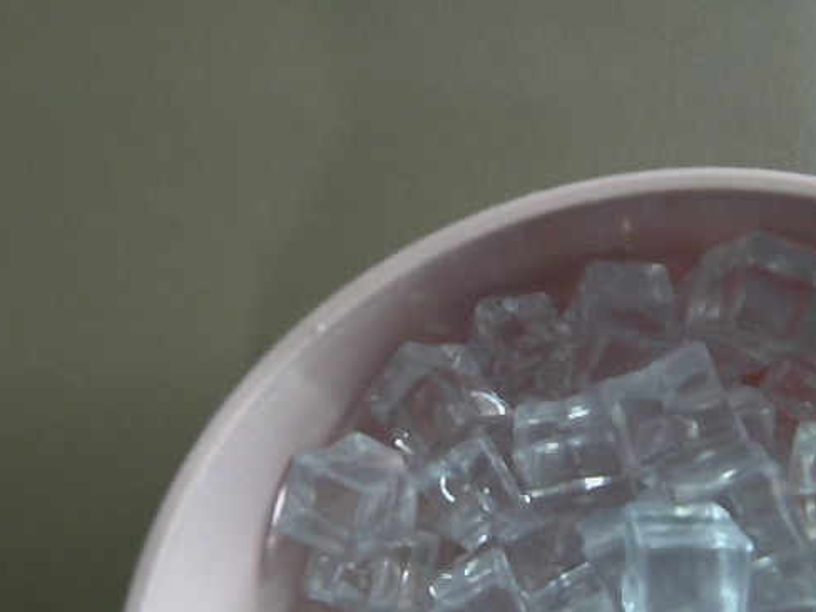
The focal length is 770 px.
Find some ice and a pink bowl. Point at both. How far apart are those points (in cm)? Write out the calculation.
Ice: pixel (686, 584), depth ≈ 14.5 cm
Pink bowl: pixel (223, 601), depth ≈ 16.1 cm
Difference across the image ≈ 9.3 cm
Depth difference = 16.1 − 14.5 = 1.6 cm
Straight-line distance = √(difference across the image² + depth difference²) = √(9.3² + 1.6²) = 9.4 cm
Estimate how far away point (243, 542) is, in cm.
16.3
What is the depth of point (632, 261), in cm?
17.6
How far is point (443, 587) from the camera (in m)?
0.181
